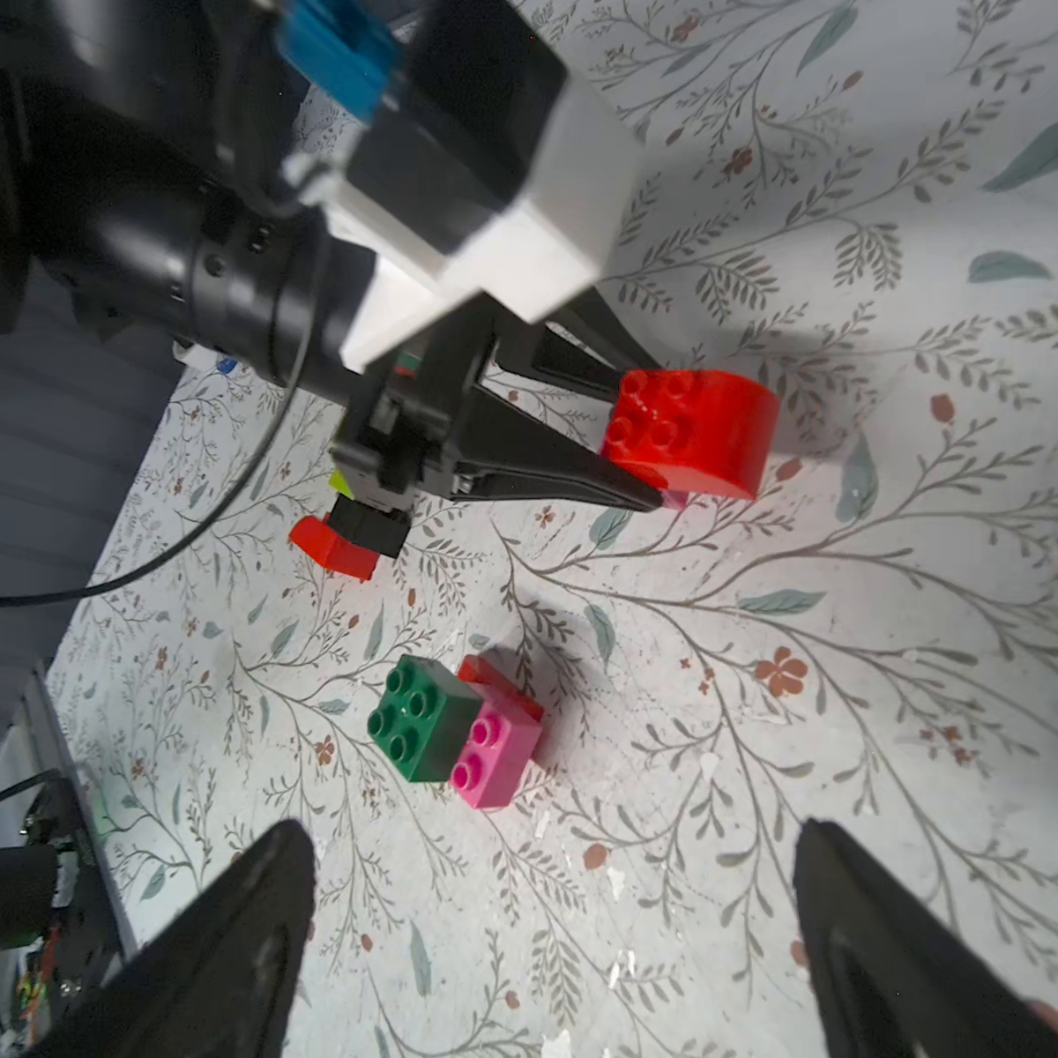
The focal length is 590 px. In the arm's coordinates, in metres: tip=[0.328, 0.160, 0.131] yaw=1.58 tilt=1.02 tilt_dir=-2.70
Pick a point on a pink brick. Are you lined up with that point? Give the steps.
Pink brick: pixel (495, 755)
Where the gripper would land, going straight down: (781, 833)
Gap right in the picture ≈ -0.088 m
Gap up in the picture ≈ 0.022 m
Picture right, in the arm's axes = (cos(yaw), sin(yaw)) = (cos(1.58), sin(1.58)) = (-0.009, 1.000)
Picture up, in the arm's axes = (-sin(yaw), cos(yaw)) = (-1.000, -0.009)
Move = gap right × picture right + gap up × picture up = -0.088 × (-0.009, 1.000) + 0.022 × (-1.000, -0.009) = (-0.021, -0.088) m
Goal = tip + move = (0.328, 0.160) + (-0.021, -0.088) = (0.307, 0.072) m
Distance to move = √((-0.021)² + (-0.088)²) = 0.090 m
Lined up (within 0.02 m)? 0.090 ≥ 0.02, so no
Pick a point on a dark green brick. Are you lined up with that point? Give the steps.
Dark green brick: pixel (425, 714)
Where the gripper would land, going straight down: (781, 833)
Gap right in the picture ≈ -0.103 m
Gap up in the picture ≈ 0.033 m
Picture right, in the arm's axes = (cos(yaw), sin(yaw)) = (cos(1.58), sin(1.58)) = (-0.009, 1.000)
Picture up, in the arm's axes = (-sin(yaw), cos(yaw)) = (-1.000, -0.009)
Move = gap right × picture right + gap up × picture up = -0.103 × (-0.009, 1.000) + 0.033 × (-1.000, -0.009) = (-0.032, -0.103) m
Goal = tip + move = (0.328, 0.160) + (-0.032, -0.103) = (0.296, 0.057) m
Distance to move = √((-0.032)² + (-0.103)²) = 0.108 m
Lined up (within 0.02 m)? 0.108 ≥ 0.02, so no
